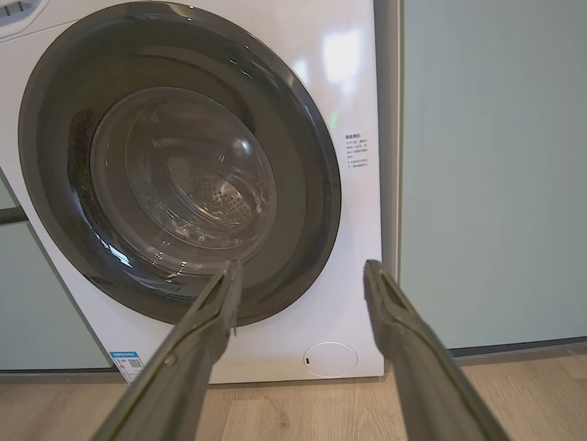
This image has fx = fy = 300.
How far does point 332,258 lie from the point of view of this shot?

52.0 cm

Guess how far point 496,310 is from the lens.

57.4 cm

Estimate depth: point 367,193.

47.2 cm

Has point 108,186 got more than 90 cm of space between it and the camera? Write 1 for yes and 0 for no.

0

